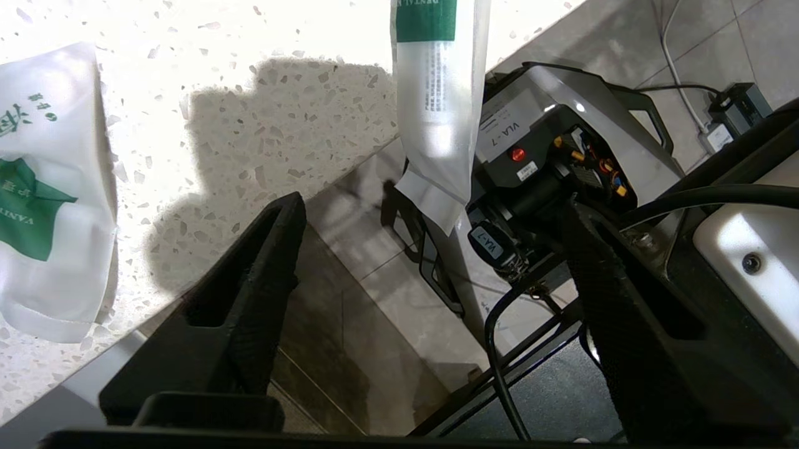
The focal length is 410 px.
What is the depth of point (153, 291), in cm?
14.8
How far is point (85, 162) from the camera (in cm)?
11.5
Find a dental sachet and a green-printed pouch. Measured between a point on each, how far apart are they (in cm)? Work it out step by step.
Dental sachet: at (436, 94), depth ≈ 12.3 cm
Green-printed pouch: at (49, 188), depth ≈ 11.4 cm
Difference in the image plane ≈ 11.4 cm
Depth difference = 12.3 − 11.4 = 0.9 cm
Straight-line distance = √(difference in the image plane² + depth difference²) = √(11.4² + 0.9²) = 11.4 cm
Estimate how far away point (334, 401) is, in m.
0.580
